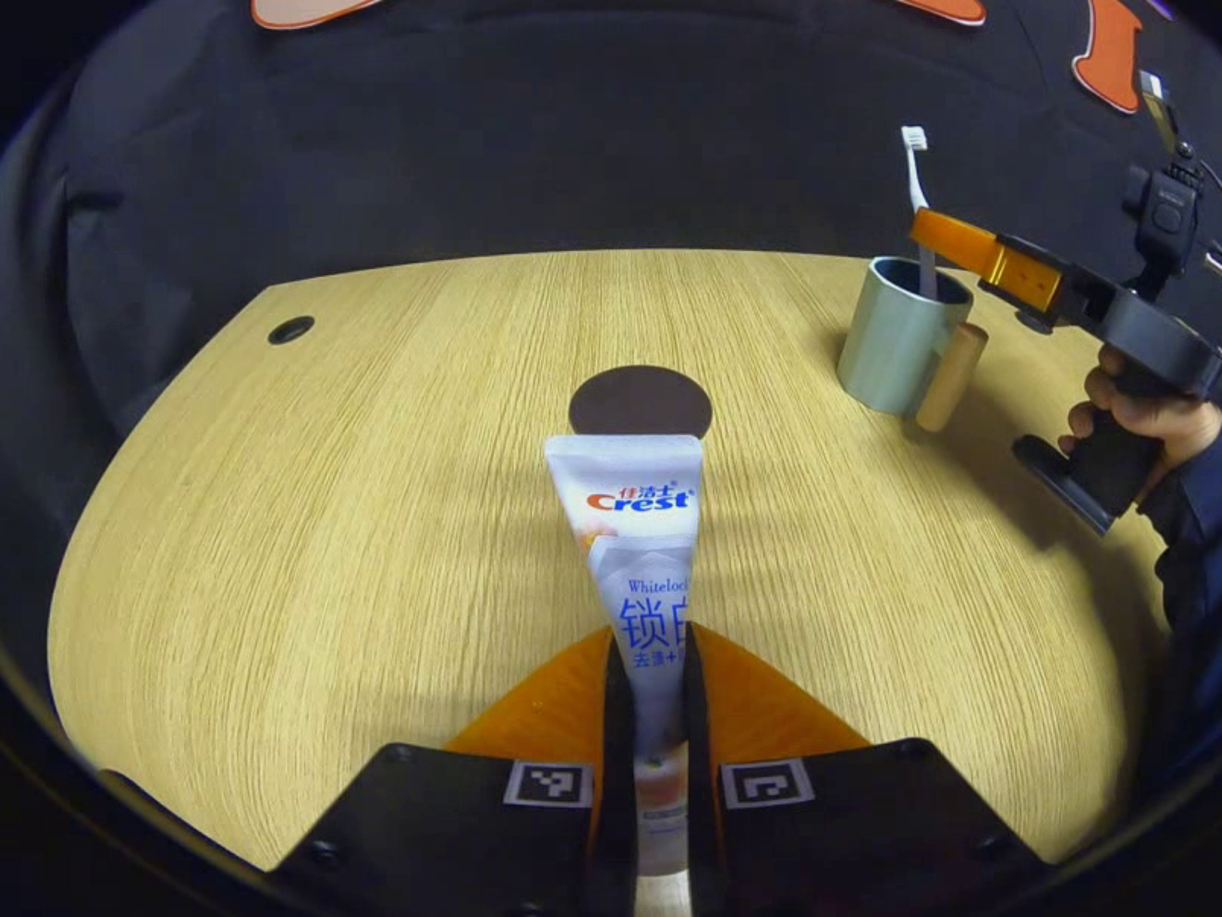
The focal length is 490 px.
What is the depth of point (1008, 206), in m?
0.529
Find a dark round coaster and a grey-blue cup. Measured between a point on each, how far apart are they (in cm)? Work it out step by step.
Dark round coaster: at (640, 402), depth ≈ 35.6 cm
Grey-blue cup: at (902, 335), depth ≈ 30.7 cm
Gap in the image plane ≈ 19.3 cm
Depth gap = 35.6 − 30.7 = 4.9 cm
Distance = √(gap in the image plane² + depth gap²) = √(19.3² + 4.9²) = 19.9 cm
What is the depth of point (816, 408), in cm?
35.9
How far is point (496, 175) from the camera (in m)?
0.483
